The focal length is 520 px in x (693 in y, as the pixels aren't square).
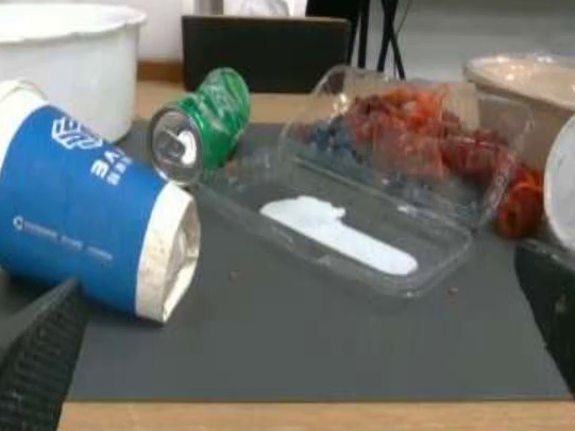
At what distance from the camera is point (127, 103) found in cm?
51.4

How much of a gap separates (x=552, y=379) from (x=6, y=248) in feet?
0.93

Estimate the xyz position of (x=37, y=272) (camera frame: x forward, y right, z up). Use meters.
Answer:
(0.271, -0.136, -0.023)

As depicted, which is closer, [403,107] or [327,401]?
[327,401]

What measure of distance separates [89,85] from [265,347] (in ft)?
0.94

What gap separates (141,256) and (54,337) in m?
0.17

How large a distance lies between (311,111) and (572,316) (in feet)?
1.33

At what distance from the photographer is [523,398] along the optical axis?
25.2cm

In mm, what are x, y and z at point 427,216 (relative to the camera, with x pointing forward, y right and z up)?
(388, 102, -1)

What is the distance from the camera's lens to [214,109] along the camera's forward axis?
450 millimetres

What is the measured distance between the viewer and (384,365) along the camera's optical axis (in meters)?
0.27

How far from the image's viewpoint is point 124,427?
0.22 m

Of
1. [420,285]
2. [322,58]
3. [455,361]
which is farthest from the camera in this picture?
[322,58]

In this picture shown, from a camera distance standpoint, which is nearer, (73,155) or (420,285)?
(73,155)

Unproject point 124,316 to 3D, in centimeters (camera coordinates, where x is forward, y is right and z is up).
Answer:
(28.3, -9.1, -4.3)

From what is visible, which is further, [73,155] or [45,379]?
[73,155]

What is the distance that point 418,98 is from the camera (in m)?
0.48

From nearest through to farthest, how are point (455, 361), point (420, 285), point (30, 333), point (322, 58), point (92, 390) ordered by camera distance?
point (30, 333), point (92, 390), point (455, 361), point (420, 285), point (322, 58)

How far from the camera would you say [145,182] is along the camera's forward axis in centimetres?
27.2

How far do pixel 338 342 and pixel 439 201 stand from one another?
0.16 metres

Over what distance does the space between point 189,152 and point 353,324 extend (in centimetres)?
19.1

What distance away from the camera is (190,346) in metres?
0.27

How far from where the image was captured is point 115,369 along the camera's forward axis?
249mm
